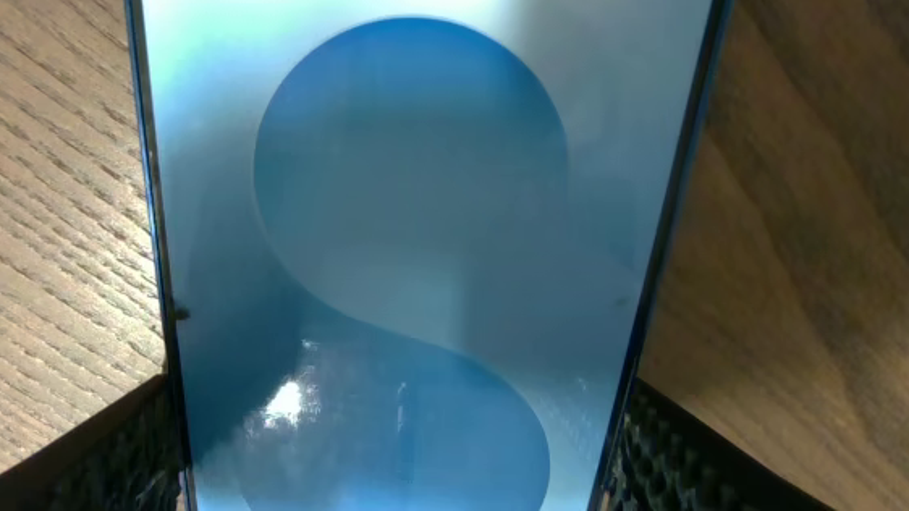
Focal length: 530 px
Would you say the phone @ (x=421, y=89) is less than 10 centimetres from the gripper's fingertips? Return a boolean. True
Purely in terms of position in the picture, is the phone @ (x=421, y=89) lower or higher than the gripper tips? Higher
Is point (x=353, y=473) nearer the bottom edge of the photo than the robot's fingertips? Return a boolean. True
